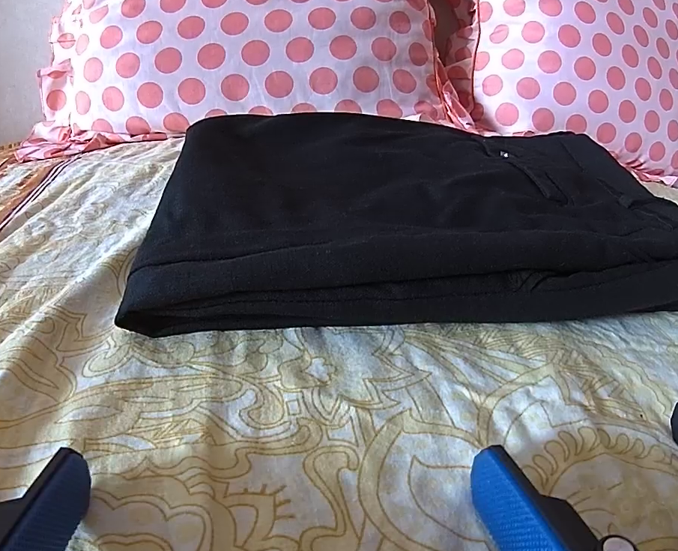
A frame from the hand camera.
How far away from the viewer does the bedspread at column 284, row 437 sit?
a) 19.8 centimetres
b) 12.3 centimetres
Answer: b)
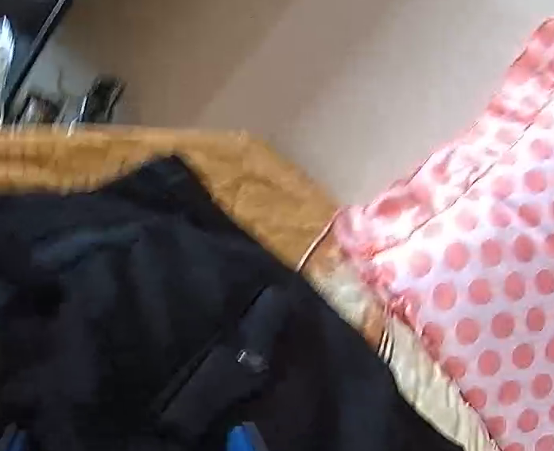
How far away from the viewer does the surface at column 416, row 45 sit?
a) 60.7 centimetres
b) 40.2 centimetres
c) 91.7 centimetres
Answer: a)
